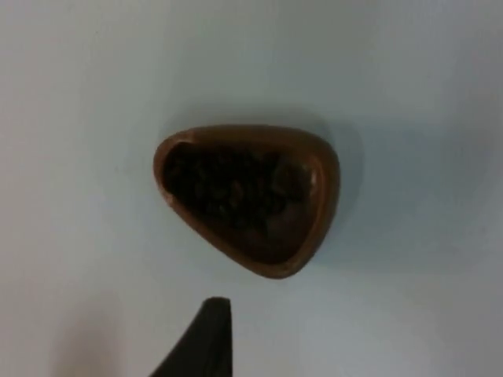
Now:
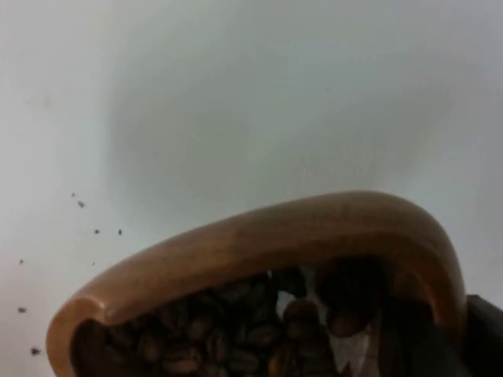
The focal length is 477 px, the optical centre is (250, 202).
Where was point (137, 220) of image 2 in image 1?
[186, 242]
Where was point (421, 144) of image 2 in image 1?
[370, 174]
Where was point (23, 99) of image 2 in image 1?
[111, 167]
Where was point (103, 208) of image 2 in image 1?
[163, 235]
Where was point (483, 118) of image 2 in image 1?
[408, 154]
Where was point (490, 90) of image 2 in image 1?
[409, 136]
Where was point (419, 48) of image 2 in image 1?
[359, 114]
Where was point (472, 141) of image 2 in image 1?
[403, 169]
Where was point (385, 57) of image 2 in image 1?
[339, 121]
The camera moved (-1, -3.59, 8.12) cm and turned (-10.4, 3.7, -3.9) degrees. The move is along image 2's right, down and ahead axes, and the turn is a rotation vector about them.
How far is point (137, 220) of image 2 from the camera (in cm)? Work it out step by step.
Same point in image 1: (186, 242)
Lens distortion: small
Without the rotation = (186, 242) rotated by (10.4, -3.7, 3.9) degrees = (154, 150)
Shift in y = 150 − 220 = -70 px
Pixels from centre = 150 − 202 = -52 px
Depth = (focal length × move down − pixels from centre × move ahead) / shift = (477 × (-3.59) − (-52) × 8.12) / (-70) = (-1712.43 − (-422.24)) / (-70) = -1290.19 / (-70) = 18.4 cm
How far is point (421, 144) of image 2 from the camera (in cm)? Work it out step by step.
Same point in image 1: (370, 174)
Lens distortion: small
Without the rotation = (370, 174) rotated by (10.4, -3.7, 3.9) degrees = (345, 94)
Shift in x = 345 − 421 = -76 px
Pixels from centre = 345 − 250 = 95 px
Depth = (focal length × move right − pixels from centre × move ahead) / shift = (477 × (-1) − 95 × 8.12) / (-76) = (-477 − 771.4) / (-76) = -1248.4 / (-76) = 16.4 cm
